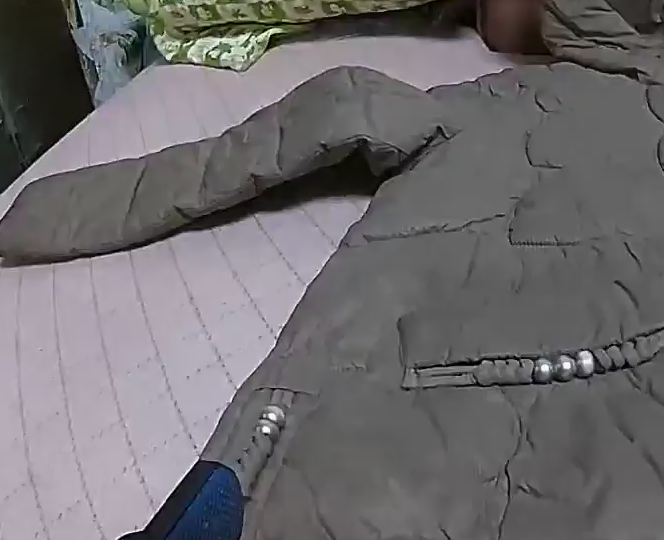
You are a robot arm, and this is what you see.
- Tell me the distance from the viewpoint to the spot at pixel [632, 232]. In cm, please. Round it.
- around 31 centimetres
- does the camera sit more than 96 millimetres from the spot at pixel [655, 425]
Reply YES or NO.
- YES
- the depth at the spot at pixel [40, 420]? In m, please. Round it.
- around 0.34 metres
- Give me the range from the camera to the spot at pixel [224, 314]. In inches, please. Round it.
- around 15 inches
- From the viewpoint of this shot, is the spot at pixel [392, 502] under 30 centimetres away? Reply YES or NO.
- YES
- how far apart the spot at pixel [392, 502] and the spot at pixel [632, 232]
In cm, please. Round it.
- around 21 centimetres
